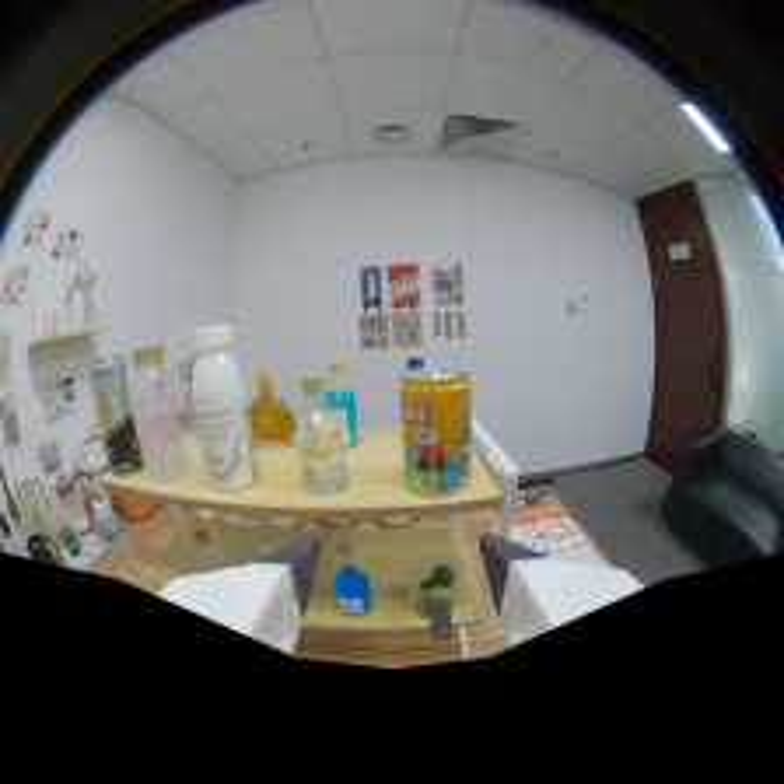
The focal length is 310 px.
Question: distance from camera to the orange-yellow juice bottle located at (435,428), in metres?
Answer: 0.217 metres

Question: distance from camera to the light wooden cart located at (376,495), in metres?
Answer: 0.240 metres

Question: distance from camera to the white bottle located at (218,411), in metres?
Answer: 0.228 metres

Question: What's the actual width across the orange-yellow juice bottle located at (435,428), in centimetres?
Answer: 5.0 centimetres

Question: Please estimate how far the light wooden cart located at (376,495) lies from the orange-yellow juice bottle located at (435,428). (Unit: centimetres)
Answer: 7.6 centimetres

